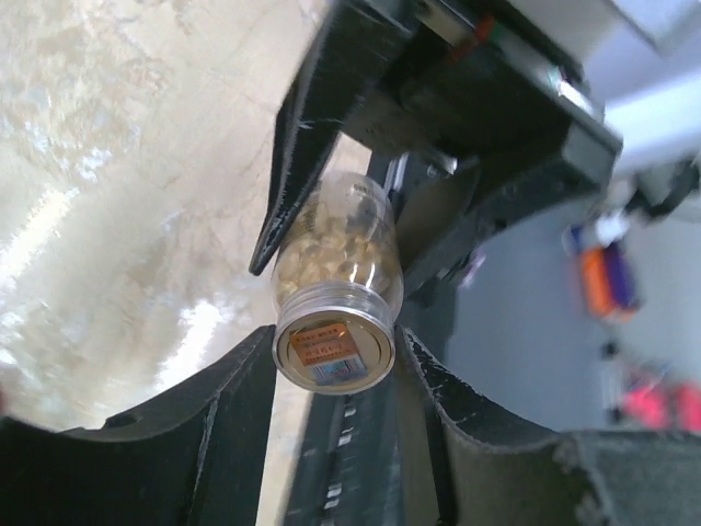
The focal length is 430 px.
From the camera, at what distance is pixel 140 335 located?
292 millimetres

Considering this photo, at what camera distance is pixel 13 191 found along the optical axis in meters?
0.269

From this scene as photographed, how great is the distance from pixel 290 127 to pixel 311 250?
4.4 centimetres

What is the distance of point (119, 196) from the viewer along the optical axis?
30.9 centimetres

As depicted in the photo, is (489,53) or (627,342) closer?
(489,53)

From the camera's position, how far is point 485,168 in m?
0.162

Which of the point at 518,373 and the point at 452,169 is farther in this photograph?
the point at 518,373

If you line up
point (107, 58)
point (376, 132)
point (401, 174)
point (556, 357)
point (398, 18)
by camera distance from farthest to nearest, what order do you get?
point (556, 357) → point (401, 174) → point (107, 58) → point (376, 132) → point (398, 18)

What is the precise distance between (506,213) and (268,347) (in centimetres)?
9.6

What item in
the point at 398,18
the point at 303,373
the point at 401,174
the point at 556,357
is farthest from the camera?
the point at 556,357

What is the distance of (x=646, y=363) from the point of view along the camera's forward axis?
2.633ft

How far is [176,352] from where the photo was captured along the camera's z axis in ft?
1.000

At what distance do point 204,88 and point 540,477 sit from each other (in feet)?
1.367

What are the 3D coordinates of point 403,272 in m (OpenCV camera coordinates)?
(0.020, 0.002, 0.181)

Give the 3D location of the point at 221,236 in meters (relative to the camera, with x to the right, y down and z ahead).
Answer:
(-0.112, -0.025, 0.352)

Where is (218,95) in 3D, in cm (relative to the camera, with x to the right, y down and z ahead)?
(-12.7, -15.6, 38.9)

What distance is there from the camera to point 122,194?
0.311 metres

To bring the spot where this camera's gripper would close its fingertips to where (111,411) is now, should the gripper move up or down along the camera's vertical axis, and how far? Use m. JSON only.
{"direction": "down", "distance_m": 0.068}

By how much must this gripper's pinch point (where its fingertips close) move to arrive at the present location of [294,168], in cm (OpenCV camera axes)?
(-1.5, -6.0, 0.5)

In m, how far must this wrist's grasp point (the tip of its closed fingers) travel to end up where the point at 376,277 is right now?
0.025

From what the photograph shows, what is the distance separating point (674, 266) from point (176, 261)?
174.2cm

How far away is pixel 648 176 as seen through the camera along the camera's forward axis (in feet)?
4.019

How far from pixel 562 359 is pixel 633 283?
0.211m

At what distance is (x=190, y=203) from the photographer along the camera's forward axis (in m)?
0.343

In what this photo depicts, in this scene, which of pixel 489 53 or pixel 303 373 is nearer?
pixel 489 53

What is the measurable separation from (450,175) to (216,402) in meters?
0.141

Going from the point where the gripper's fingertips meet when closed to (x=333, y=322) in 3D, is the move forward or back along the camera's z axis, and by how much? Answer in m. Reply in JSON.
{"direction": "back", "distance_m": 0.020}
